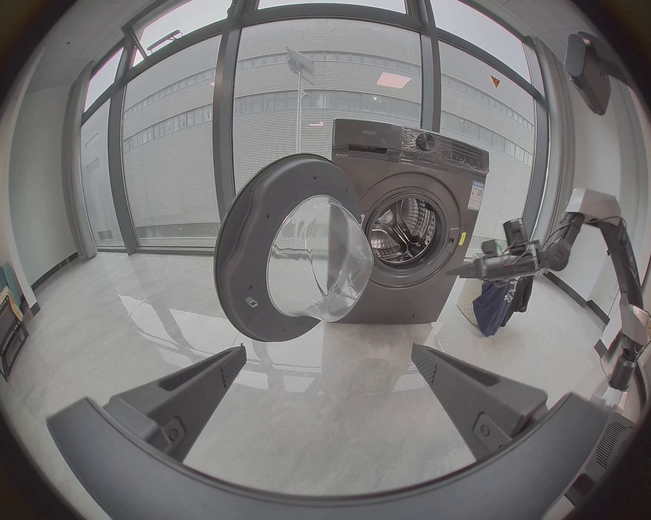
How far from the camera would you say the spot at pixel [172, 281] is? 103 cm
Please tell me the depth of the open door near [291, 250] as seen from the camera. 33 cm
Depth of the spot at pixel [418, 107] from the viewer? 95 cm
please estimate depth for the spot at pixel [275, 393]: 51 cm
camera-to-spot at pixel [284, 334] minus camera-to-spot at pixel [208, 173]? -77 cm
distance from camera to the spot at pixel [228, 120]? 98 cm
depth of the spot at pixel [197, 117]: 95 cm
